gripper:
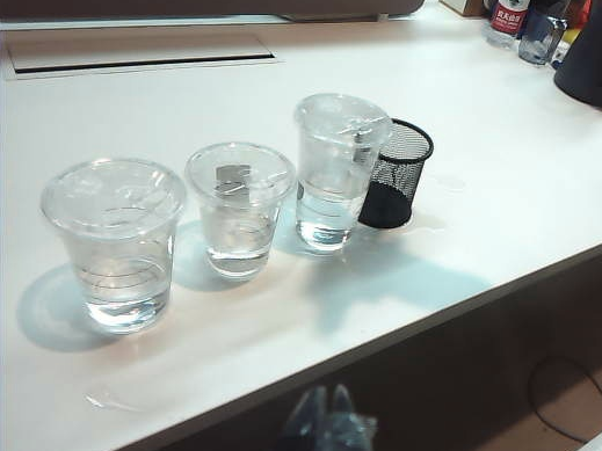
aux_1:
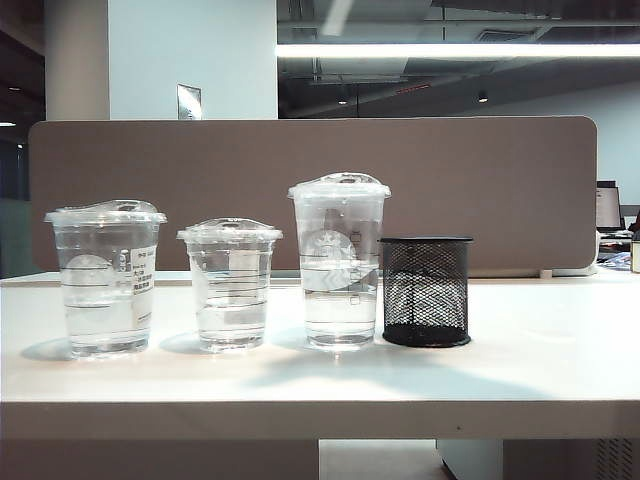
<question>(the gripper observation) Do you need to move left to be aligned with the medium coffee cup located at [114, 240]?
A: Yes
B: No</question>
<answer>A</answer>
